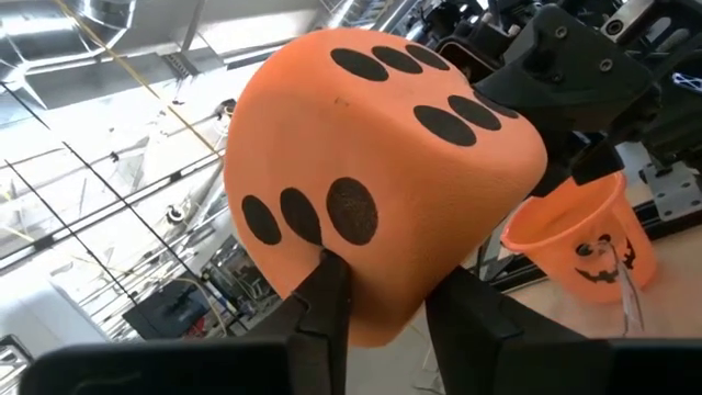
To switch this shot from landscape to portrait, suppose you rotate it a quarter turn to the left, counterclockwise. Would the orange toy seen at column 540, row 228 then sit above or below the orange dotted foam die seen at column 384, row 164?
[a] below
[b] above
b
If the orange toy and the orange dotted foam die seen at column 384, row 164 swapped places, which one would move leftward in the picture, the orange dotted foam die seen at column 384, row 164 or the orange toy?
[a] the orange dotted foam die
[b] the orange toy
b
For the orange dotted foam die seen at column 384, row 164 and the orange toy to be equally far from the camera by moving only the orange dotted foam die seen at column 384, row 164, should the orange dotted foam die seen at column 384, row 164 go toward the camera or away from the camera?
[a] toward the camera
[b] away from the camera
b
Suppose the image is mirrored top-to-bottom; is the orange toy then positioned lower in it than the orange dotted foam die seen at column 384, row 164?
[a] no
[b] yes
a
